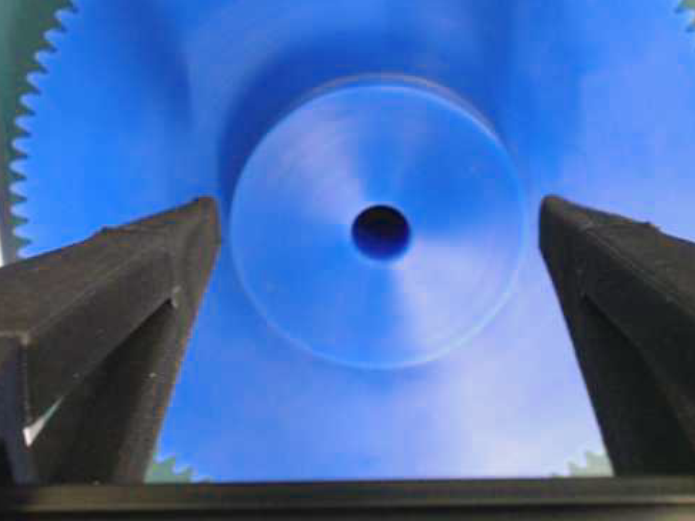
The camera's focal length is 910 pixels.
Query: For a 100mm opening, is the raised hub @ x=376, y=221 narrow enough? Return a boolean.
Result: True
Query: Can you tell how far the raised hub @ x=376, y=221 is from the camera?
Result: The camera is 198mm from the raised hub @ x=376, y=221.
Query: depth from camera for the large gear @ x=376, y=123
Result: It's 184mm away.
